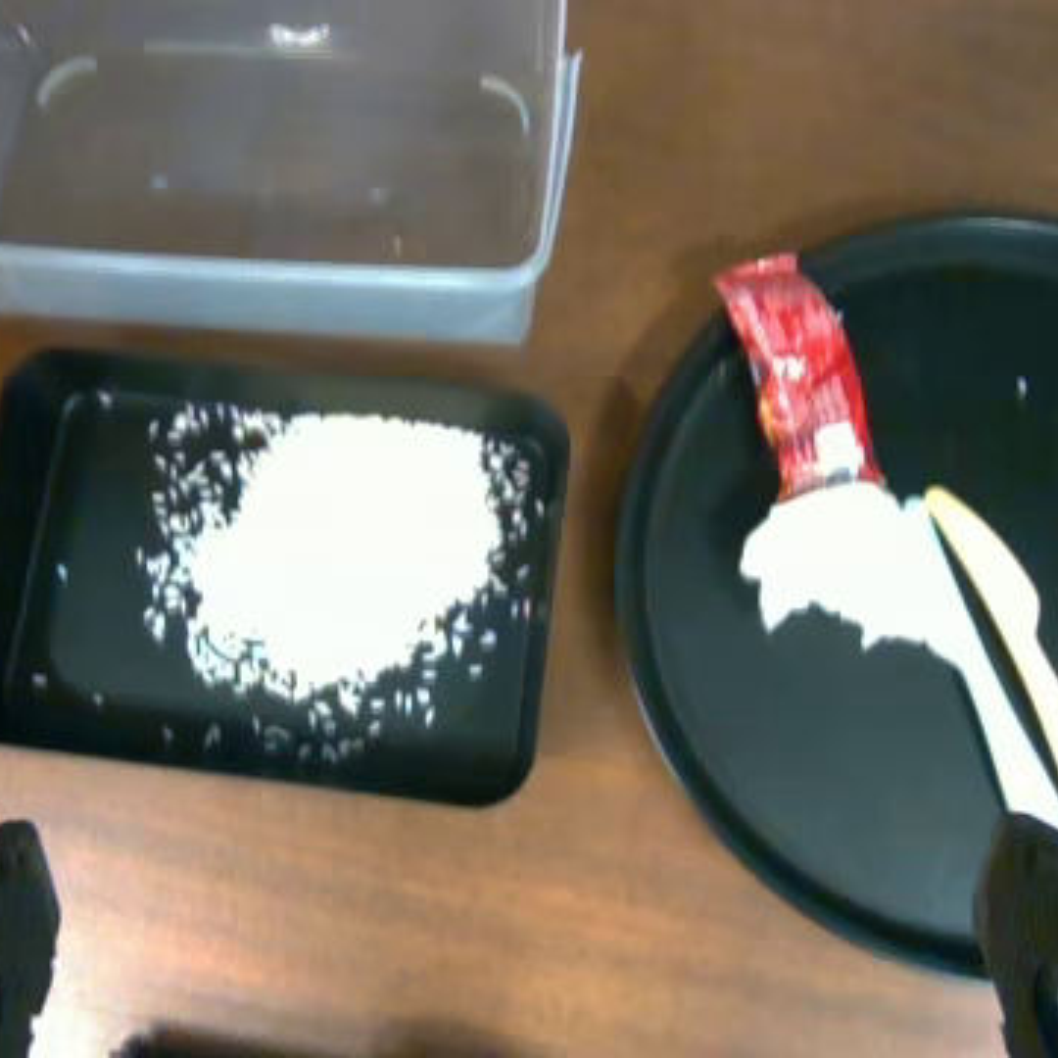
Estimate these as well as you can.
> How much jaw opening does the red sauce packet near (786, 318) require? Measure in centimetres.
approximately 4.7cm
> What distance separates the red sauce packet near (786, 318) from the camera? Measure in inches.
approximately 17.7in
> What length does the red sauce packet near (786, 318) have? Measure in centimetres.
approximately 11.3cm
